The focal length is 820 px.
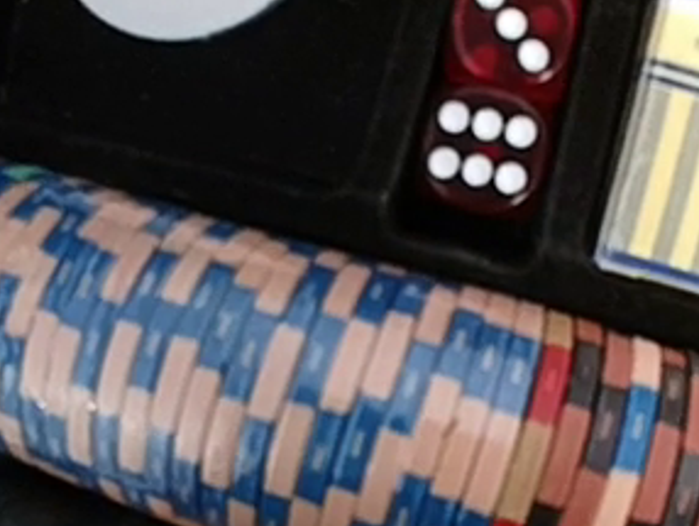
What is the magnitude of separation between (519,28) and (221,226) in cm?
4.4

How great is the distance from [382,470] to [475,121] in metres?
0.045

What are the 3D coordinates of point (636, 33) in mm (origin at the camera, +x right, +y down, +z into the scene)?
(36, -29, 96)

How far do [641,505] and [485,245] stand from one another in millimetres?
38

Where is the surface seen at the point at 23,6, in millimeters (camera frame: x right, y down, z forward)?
(-55, -44, 128)

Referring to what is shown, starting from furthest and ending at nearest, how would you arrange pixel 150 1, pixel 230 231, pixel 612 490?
pixel 150 1
pixel 230 231
pixel 612 490

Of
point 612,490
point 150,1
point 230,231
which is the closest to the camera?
point 612,490

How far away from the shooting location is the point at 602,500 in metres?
0.078

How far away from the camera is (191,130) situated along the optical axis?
0.124m

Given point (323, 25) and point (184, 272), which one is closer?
point (184, 272)

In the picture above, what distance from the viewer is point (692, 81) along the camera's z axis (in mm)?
89

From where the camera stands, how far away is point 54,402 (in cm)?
8.8

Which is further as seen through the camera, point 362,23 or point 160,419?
point 362,23

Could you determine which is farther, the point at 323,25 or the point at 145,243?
the point at 323,25

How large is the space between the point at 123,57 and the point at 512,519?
0.091 metres

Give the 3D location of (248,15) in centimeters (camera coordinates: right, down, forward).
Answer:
(-1.5, -3.6, 11.7)

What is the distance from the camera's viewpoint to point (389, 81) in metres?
0.105

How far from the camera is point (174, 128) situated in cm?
12.4

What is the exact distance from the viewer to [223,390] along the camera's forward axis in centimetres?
8.5

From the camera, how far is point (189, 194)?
106 mm

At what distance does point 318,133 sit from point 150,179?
0.086ft

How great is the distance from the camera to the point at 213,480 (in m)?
0.086

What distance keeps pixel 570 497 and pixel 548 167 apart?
0.141 ft
